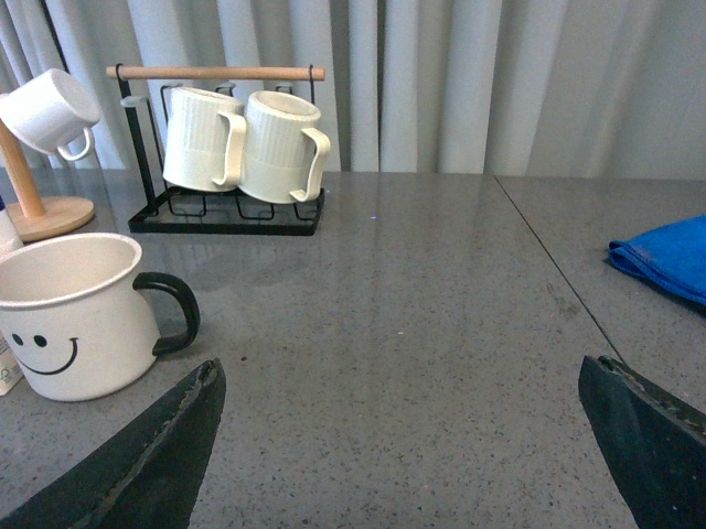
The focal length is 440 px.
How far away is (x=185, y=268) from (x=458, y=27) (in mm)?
524

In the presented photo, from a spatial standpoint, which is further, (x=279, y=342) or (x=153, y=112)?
(x=153, y=112)

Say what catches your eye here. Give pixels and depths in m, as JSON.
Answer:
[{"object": "blue cloth", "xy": [669, 259], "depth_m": 0.432}, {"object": "cup", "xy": [73, 313], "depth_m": 0.262}]

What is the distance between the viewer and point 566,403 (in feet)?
0.980

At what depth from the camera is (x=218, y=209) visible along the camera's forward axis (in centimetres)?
59.7

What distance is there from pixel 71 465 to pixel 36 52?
0.684 m

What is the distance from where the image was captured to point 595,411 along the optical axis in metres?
0.094

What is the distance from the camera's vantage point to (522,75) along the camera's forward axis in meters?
0.668

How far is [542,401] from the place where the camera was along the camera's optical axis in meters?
0.301

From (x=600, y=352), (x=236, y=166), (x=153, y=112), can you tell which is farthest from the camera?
(x=153, y=112)

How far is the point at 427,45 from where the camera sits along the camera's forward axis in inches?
26.13

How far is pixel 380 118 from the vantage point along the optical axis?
73.0 centimetres

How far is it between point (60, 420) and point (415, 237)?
387mm

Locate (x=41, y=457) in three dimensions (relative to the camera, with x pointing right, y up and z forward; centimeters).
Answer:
(-18.8, -11.3, 26.2)

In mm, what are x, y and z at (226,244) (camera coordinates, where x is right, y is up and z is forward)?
(-148, 30, 513)

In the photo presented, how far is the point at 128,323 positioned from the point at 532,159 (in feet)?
2.225

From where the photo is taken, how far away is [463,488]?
24.5 cm

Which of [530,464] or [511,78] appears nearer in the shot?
[530,464]
